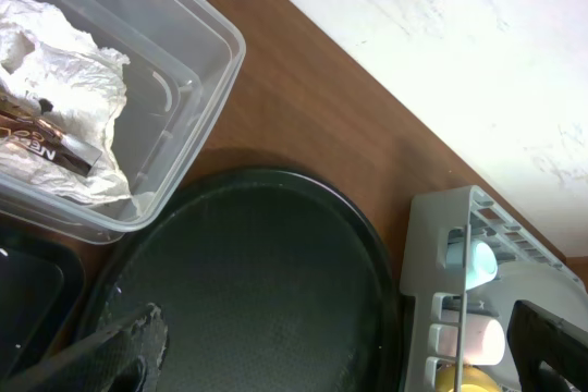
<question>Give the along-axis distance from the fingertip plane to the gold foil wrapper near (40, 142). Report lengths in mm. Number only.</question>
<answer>170</answer>
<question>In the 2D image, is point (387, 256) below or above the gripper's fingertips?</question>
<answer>above</answer>
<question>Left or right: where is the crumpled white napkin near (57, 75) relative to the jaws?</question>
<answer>left</answer>
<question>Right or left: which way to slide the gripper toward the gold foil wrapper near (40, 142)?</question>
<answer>left</answer>
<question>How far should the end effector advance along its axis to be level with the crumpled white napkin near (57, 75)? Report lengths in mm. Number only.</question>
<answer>190</answer>
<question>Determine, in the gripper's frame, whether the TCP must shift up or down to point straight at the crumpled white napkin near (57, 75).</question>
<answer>up</answer>
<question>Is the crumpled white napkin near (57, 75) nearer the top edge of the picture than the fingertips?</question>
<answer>yes</answer>
